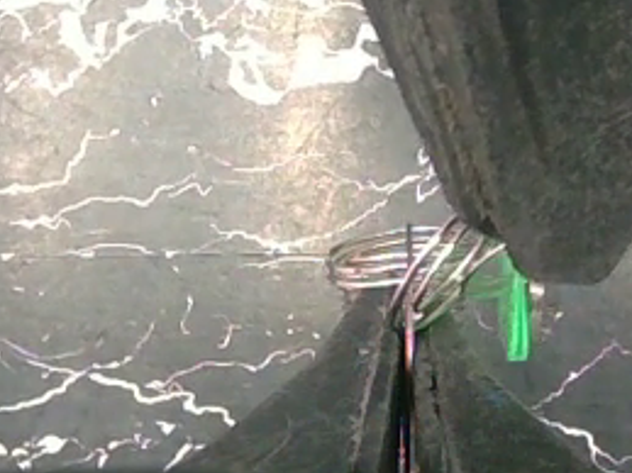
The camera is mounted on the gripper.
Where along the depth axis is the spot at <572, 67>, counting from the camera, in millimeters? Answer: 79 mm
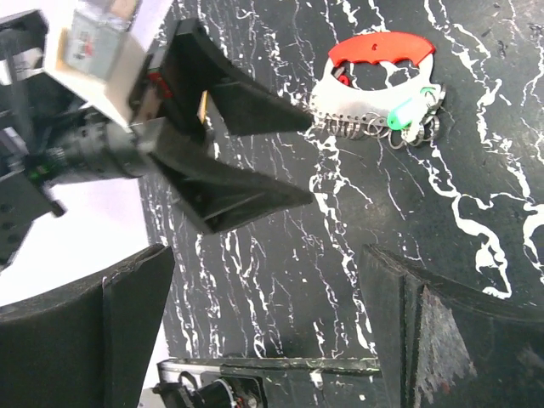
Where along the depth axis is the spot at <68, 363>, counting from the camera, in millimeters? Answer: 60 mm
